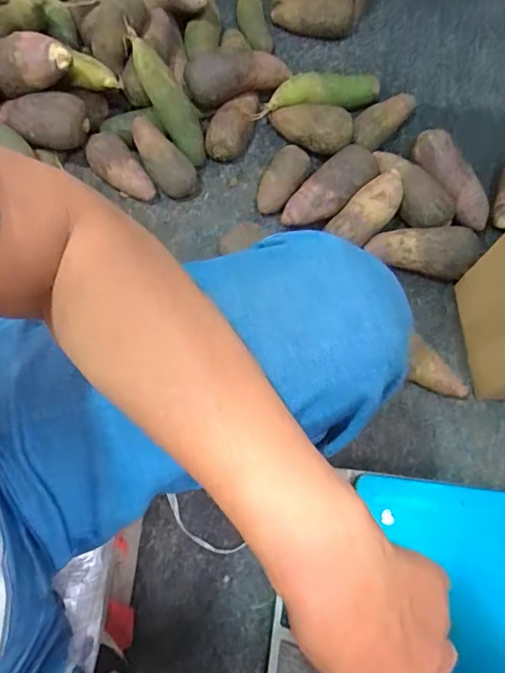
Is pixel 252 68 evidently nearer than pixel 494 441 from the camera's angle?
No

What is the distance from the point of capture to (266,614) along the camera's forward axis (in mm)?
620

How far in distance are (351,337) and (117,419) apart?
0.147 meters

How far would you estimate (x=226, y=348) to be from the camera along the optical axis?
230mm

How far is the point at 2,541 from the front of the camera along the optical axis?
12.98 inches

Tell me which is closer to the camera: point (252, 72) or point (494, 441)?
point (494, 441)

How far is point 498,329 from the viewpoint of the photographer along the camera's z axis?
0.625m

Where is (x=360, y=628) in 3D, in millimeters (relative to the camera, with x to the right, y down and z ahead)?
(46, 124, 206)

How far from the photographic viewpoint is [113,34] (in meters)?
0.754

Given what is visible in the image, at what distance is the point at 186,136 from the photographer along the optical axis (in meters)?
0.789

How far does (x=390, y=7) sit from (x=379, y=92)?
0.791ft

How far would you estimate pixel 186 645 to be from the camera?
0.615 meters

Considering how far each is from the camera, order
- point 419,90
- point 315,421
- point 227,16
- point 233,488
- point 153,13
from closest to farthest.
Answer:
point 233,488, point 315,421, point 153,13, point 419,90, point 227,16

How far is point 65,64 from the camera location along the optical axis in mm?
697

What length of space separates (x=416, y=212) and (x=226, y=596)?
623mm

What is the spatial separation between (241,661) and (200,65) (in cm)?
88.3

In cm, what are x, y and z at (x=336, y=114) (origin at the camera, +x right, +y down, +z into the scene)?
(13.4, -35.5, 77.5)

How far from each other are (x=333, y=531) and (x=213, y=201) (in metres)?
0.698

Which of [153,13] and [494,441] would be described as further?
[153,13]

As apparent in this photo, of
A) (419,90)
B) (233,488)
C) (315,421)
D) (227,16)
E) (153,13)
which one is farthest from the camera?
(227,16)

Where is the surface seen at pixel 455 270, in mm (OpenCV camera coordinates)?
(307, -99, 732)

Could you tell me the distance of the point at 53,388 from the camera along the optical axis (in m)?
0.307

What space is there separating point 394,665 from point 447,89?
0.977 metres
